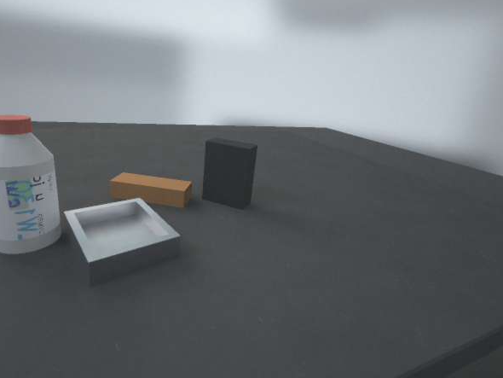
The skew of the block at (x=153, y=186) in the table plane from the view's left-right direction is 4 deg.
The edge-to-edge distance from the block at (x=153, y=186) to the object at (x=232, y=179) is 17 mm.
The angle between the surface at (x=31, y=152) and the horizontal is 55 deg.
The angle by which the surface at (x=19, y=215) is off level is 90 deg.
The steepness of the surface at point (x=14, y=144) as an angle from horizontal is 55 deg.
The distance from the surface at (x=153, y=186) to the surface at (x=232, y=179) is 111 mm.
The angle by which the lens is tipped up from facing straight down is 69 deg.
